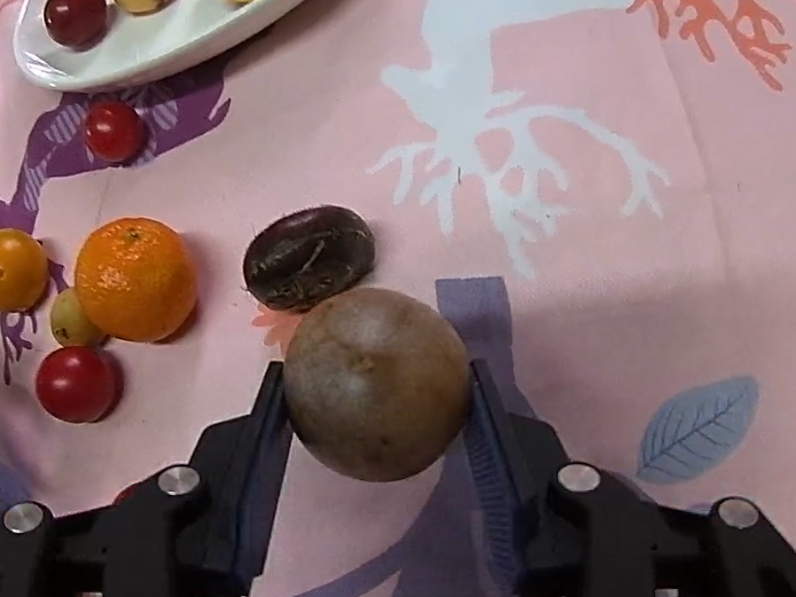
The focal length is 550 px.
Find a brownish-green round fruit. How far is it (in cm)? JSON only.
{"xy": [376, 370], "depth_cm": 10.2}
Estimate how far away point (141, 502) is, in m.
0.069
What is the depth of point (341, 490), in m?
0.163
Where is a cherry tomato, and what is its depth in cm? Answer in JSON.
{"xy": [75, 381], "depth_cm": 17.5}
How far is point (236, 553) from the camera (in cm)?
6.5
